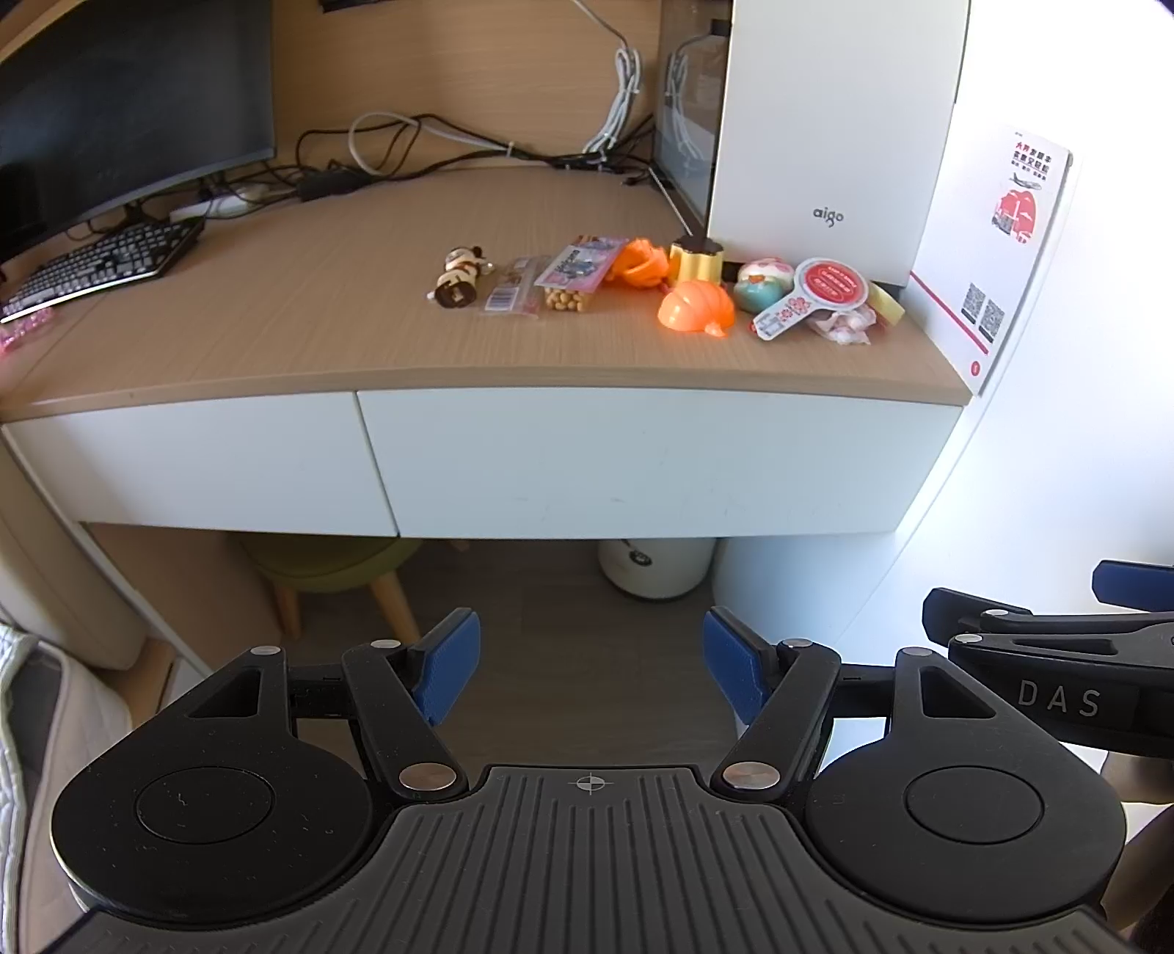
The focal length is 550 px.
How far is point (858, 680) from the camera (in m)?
0.087
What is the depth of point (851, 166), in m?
0.357
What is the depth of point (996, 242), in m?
0.293
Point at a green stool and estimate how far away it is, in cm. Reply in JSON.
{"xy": [332, 567], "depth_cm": 82.4}
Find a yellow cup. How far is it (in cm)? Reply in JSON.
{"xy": [698, 257], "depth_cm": 39.4}
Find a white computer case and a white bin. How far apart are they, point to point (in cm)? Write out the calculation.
White computer case: pixel (830, 125), depth ~ 33.4 cm
White bin: pixel (656, 567), depth ~ 106.3 cm
Offset in the image plane ~ 44.9 cm
Depth offset = 106.3 - 33.4 = 72.9 cm
Straight-line distance = sqrt(offset in the image plane**2 + depth offset**2) = sqrt(44.9**2 + 72.9**2) = 85.6 cm
